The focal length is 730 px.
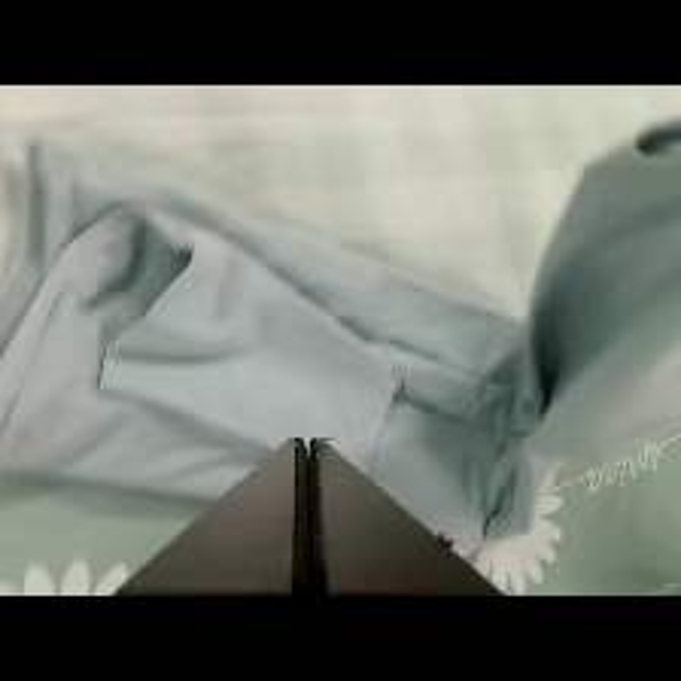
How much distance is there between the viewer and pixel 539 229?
59.5cm

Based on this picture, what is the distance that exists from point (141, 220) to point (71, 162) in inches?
1.94

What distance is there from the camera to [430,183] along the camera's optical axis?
54.5 centimetres

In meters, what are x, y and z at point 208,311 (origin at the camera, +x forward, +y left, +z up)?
(0.438, 0.065, 0.024)

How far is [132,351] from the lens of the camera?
16.18 inches

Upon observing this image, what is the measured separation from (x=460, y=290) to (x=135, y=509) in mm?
283

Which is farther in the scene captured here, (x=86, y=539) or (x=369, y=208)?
(x=369, y=208)

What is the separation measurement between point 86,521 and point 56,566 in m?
0.026

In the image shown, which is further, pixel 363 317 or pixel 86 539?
pixel 363 317

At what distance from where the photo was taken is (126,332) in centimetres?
41.1

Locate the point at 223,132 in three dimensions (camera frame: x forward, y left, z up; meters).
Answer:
(0.465, 0.060, 0.140)

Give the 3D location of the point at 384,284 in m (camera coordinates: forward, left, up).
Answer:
(0.507, -0.047, 0.047)

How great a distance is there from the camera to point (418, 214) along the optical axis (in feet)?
1.750

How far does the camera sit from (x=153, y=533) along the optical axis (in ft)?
1.306

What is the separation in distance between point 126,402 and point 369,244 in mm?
203

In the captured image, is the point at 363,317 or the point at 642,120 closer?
the point at 363,317

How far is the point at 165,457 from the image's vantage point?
41.0 centimetres

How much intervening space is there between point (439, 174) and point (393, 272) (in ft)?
0.311

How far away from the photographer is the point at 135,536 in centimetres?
39.3

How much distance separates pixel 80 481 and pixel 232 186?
0.202 metres

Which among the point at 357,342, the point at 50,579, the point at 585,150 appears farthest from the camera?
the point at 585,150

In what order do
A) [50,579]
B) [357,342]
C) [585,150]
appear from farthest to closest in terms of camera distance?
[585,150]
[357,342]
[50,579]

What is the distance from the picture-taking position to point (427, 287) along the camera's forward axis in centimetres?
52.6
